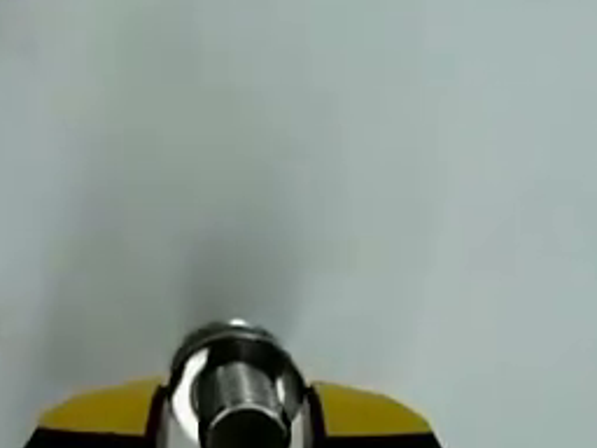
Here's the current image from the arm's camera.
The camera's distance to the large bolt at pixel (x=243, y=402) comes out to 9.7 cm.
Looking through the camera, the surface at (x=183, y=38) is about 16.2 cm away.
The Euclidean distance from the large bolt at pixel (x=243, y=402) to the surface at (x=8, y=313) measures 9.8 cm.
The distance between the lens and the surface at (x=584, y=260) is 18.7 cm.
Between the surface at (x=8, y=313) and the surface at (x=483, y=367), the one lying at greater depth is the surface at (x=483, y=367).
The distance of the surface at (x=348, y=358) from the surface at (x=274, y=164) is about 7.1 cm.
